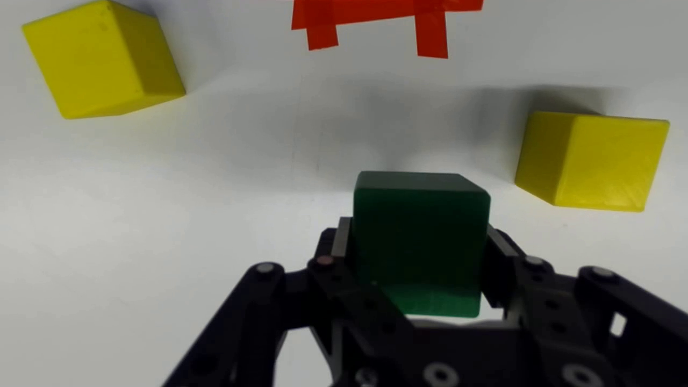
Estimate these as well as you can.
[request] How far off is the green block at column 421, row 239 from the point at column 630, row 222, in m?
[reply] 0.200m
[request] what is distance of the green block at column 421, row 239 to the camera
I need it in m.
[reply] 0.143m
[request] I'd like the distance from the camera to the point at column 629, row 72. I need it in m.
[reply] 0.227m
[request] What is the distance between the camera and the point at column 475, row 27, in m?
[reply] 0.225m
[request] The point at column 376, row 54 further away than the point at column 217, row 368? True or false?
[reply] True
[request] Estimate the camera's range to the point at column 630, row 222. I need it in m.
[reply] 0.252m
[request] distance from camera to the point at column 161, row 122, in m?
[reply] 0.249m
